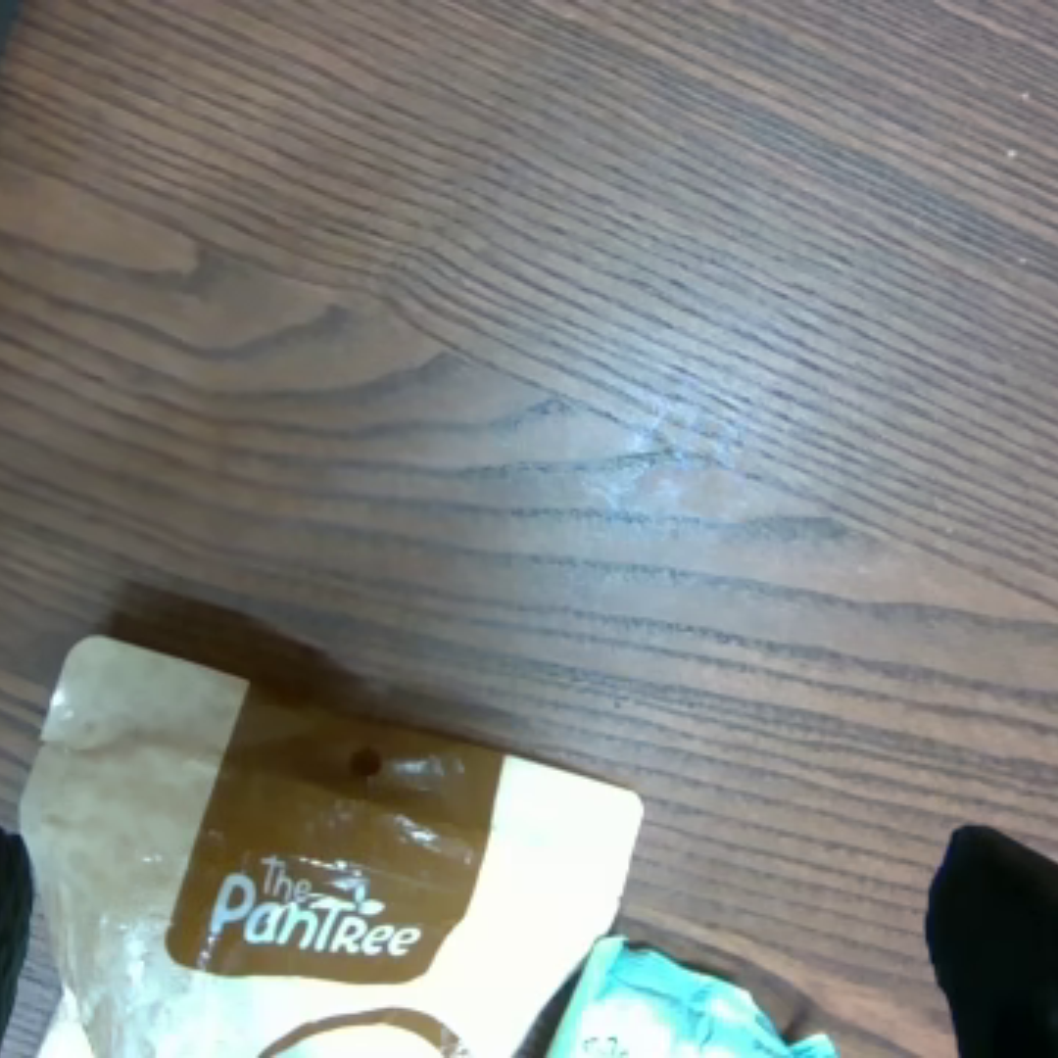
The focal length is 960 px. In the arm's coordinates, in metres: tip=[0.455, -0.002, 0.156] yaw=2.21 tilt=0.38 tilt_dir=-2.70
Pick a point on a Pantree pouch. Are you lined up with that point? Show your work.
Pantree pouch: pixel (330, 880)
Spot straight below the gripper: (417, 609)
Gap right in the picture ≈ -0.021 m
Gap up in the picture ≈ -0.060 m
Picture right, in the arm's axes = (cos(yaw), sin(yaw)) = (cos(2.21), sin(2.21)) = (-0.597, 0.803)
Picture up, in the arm's axes = (-sin(yaw), cos(yaw)) = (-0.803, -0.597)
Move = gap right × picture right + gap up × picture up = -0.021 × (-0.597, 0.803) + (-0.060) × (-0.803, -0.597) = (0.061, 0.019) m
Target = tip + move = (0.455, -0.002) + (0.061, 0.019) = (0.516, 0.017) m
Length of the move = √(0.061² + 0.019²) = 0.064 m
Lined up (within 0.02 m)? 0.064 ≥ 0.02, so no
